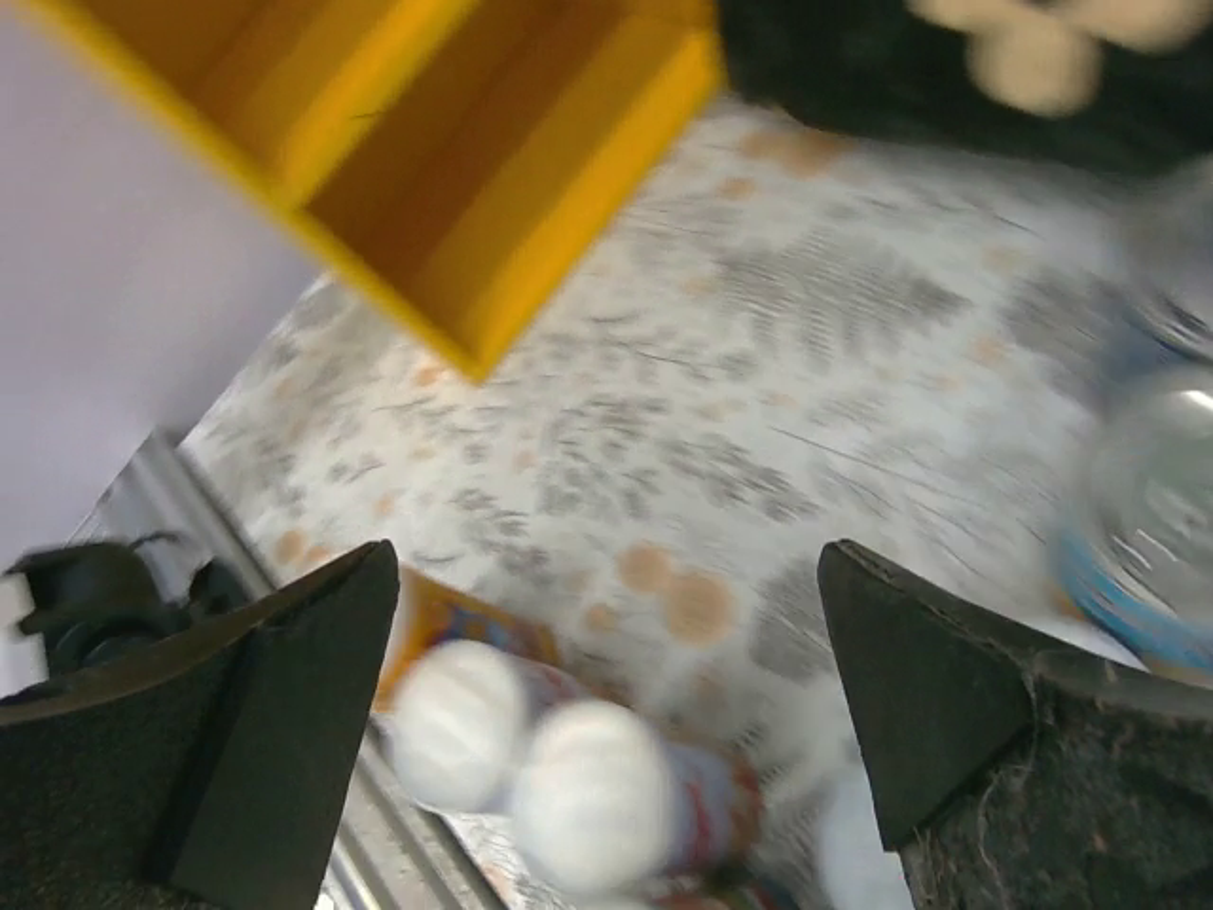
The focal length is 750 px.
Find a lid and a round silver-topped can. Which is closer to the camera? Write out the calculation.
Lid: pixel (461, 715), depth ≈ 28.7 cm
Round silver-topped can: pixel (1134, 548), depth ≈ 22.9 cm
Depths: 22.9 < 28.7
Answer: round silver-topped can
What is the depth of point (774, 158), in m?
0.507
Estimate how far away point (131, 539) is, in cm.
65.2
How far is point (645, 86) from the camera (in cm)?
58.4
